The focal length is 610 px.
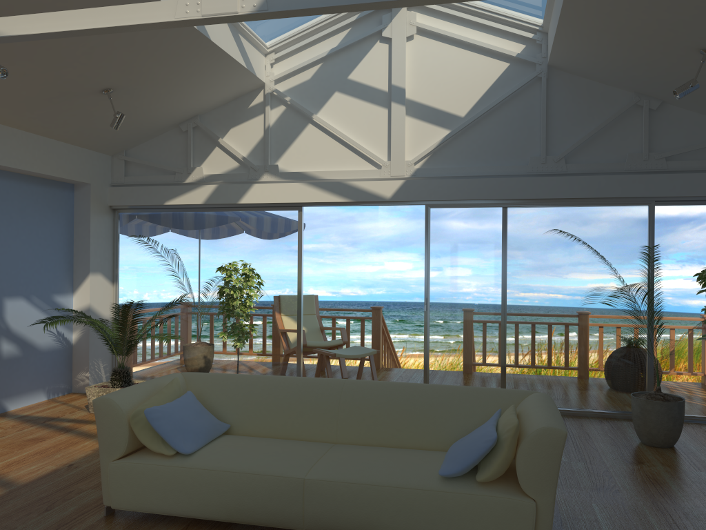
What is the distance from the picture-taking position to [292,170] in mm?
6325

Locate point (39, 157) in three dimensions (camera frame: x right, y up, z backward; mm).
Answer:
(-2922, 1000, -5701)

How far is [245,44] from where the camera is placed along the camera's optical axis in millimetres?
5853

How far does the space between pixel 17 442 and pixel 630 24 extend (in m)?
5.43

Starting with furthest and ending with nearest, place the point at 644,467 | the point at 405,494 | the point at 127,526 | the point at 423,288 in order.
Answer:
1. the point at 423,288
2. the point at 644,467
3. the point at 127,526
4. the point at 405,494

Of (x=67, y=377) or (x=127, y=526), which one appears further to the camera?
(x=67, y=377)

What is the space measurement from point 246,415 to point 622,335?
361 centimetres

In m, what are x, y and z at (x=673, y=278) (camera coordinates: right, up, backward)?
(2.89, -0.12, -5.51)

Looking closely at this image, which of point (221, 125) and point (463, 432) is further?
point (221, 125)

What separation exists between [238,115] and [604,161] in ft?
12.1

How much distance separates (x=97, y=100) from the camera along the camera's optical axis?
5450mm

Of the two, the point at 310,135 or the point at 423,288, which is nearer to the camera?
the point at 310,135

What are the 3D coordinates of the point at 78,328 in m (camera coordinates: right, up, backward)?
(-2.89, -0.66, -6.44)

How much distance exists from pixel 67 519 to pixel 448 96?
472 cm

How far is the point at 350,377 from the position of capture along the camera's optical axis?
24.4 feet

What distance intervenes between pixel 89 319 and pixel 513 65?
4.69 metres

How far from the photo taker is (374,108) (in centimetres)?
613

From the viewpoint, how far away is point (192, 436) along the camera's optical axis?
331cm

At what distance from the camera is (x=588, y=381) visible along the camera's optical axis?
5.62 meters

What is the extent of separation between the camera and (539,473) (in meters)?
2.74

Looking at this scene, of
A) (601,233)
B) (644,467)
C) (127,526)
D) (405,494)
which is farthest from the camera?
(601,233)

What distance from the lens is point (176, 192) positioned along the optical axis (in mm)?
6519

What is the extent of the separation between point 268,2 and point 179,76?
12.3ft
